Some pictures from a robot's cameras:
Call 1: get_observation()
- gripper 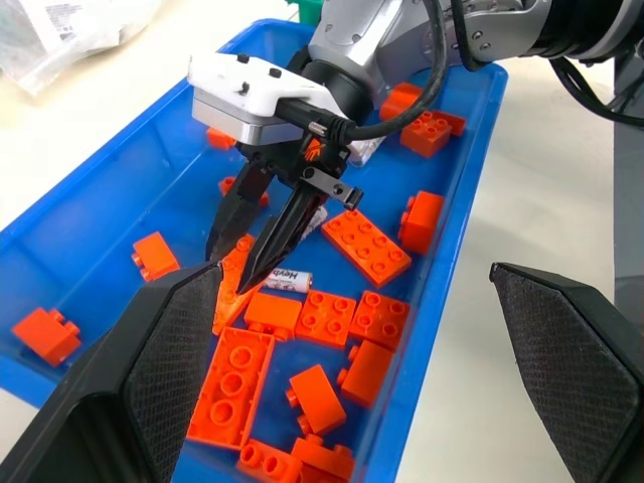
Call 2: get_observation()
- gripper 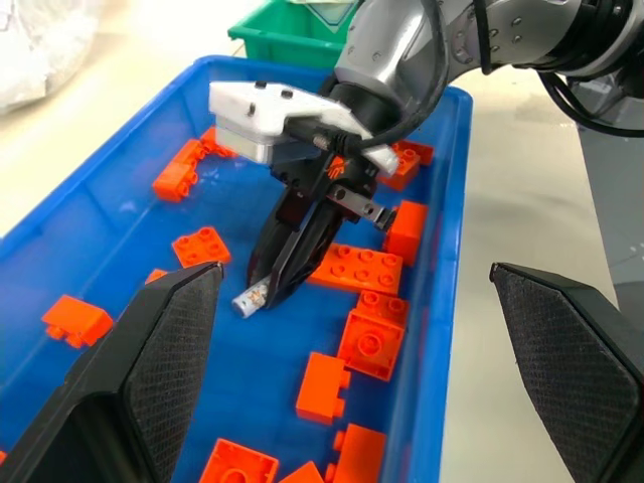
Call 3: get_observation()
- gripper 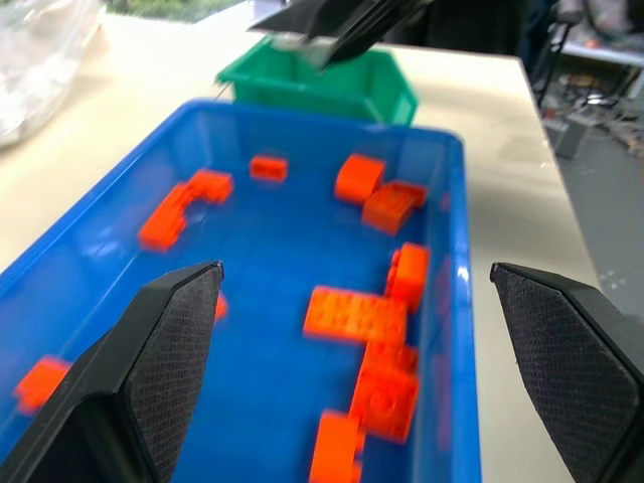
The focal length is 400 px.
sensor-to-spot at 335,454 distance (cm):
18.0
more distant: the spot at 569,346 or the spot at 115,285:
spot at 115,285
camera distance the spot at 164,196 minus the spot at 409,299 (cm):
6.9
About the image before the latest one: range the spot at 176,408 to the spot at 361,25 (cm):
21.1
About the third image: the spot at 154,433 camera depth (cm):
6.3
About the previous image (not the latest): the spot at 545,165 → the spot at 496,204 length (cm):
7.7
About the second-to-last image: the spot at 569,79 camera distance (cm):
25.3
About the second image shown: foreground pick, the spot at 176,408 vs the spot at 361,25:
spot at 176,408
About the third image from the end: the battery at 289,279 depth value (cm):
24.9
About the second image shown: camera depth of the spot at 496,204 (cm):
30.5
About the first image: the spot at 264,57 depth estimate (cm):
38.2
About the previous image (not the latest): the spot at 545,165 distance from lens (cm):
33.8
